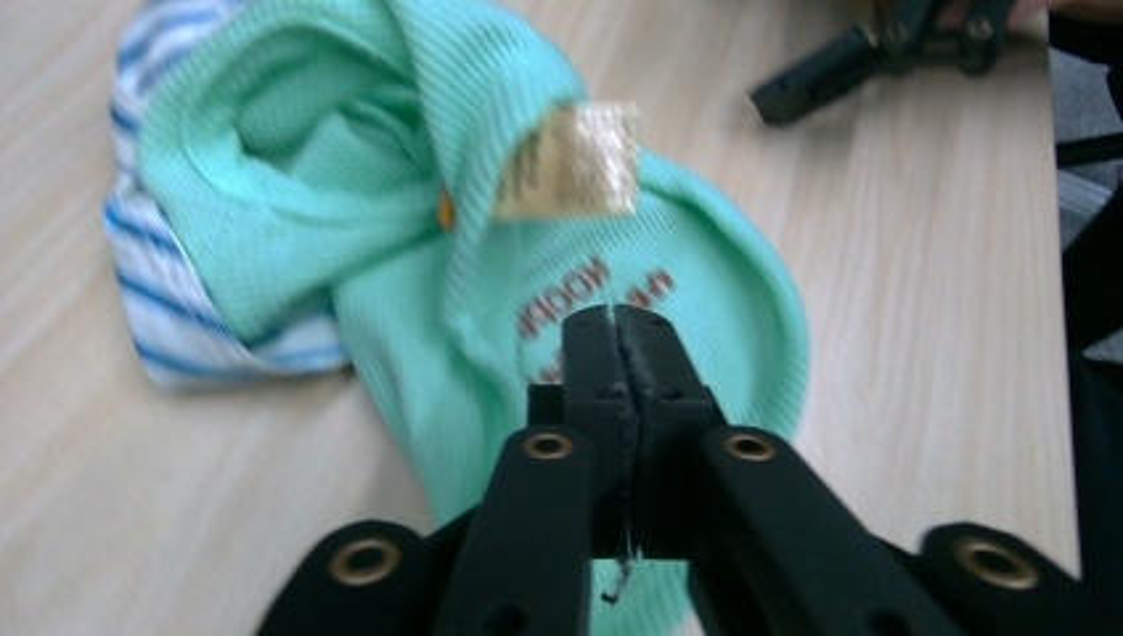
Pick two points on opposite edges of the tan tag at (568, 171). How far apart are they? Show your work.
Actual span ≈ 2.3 cm
Edge pixels: (568, 107), (568, 215)
Span in the image = 215 - 107 = 108 px
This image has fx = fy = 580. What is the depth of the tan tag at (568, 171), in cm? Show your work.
Distance = focal length · actual span / span in the image = 580 · 2.3 / 108 = 12.4 cm
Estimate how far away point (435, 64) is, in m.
0.133
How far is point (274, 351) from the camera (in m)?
0.146
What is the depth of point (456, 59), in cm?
13.2
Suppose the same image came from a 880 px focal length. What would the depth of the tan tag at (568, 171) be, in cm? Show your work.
Distance = focal length · actual span / span in the image = 880 · 2.3 / 108 = 18.7 cm
